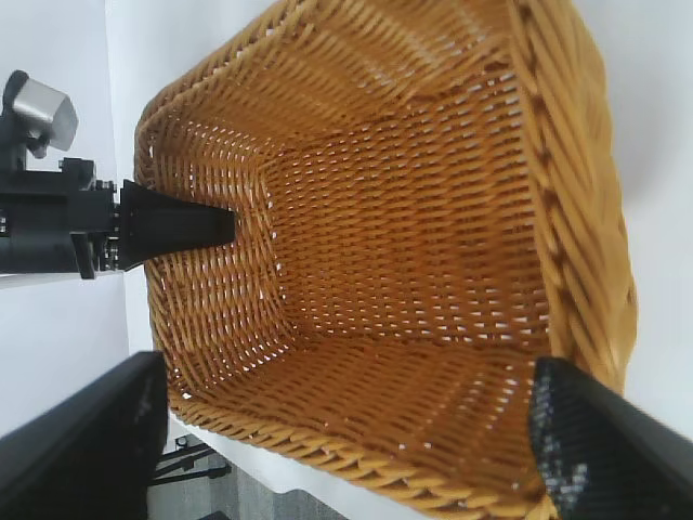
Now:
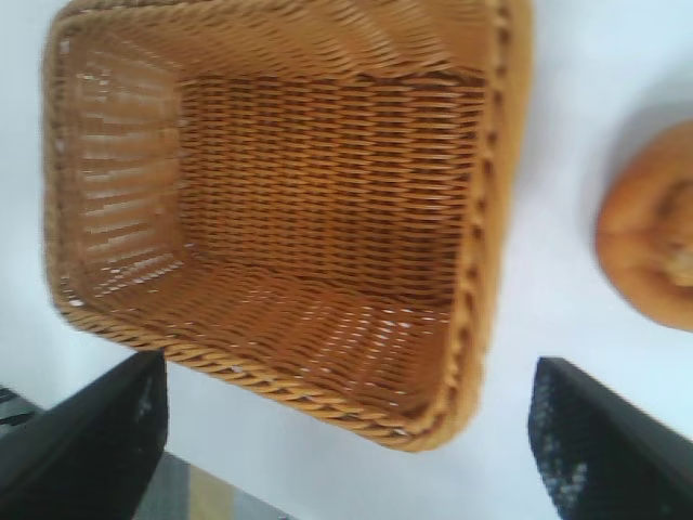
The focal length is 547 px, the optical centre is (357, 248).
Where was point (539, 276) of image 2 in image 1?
out of view
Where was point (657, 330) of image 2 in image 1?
out of view
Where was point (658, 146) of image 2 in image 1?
out of view
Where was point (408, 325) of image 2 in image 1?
hidden
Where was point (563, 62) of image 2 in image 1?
out of view
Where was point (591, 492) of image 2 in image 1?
on the gripper
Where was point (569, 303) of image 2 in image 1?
out of view
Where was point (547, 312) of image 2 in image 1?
out of view
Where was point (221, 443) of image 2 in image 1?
out of view
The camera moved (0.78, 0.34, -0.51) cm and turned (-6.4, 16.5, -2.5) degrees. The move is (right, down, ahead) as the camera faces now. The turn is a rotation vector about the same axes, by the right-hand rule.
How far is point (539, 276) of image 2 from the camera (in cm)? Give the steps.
Match in image 1: out of view, so can't triangulate
Depth by eye ≈ 26.9 cm
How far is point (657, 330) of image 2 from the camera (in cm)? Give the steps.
Match in image 1: out of view, so can't triangulate
Depth by eye ≈ 24.7 cm
